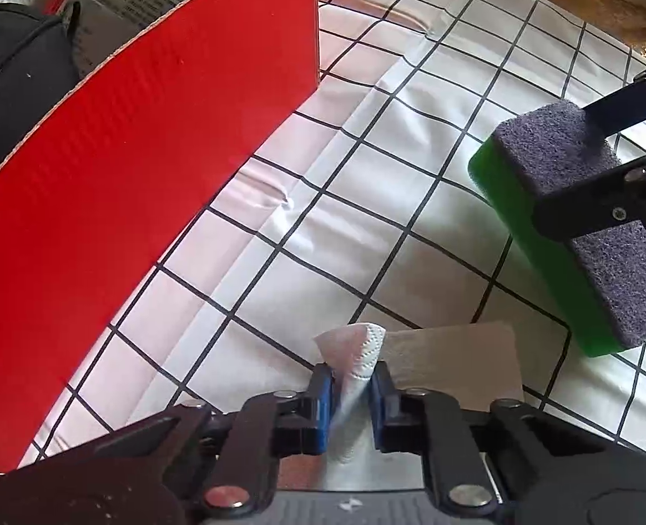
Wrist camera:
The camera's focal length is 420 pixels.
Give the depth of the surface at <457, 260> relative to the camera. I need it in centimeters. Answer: 18.6 centimeters, roughly.
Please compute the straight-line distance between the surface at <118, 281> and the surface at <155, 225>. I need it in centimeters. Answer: I get 3.0 centimeters.
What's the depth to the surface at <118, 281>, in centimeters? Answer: Close to 16.9 centimeters.
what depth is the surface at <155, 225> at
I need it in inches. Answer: Looks like 6.9 inches.
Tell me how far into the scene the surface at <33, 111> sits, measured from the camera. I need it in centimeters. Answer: About 12.0 centimeters.
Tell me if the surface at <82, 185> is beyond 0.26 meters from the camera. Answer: Nope
